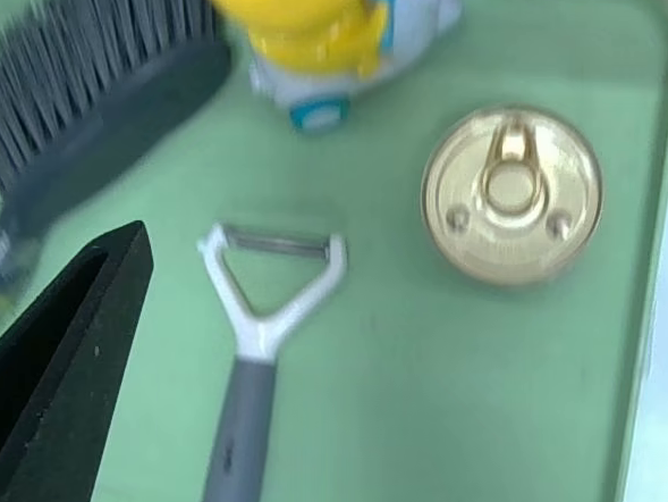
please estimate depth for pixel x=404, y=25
about 28.7 centimetres

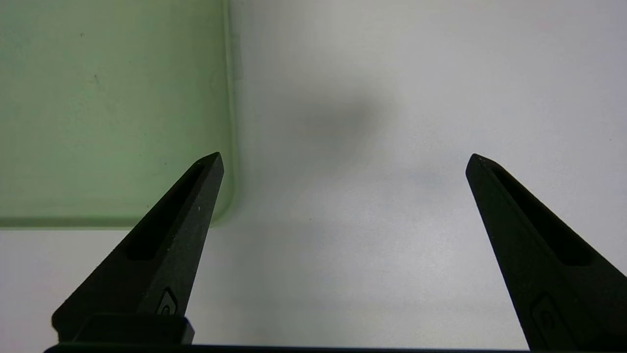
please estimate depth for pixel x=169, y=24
about 23.3 centimetres

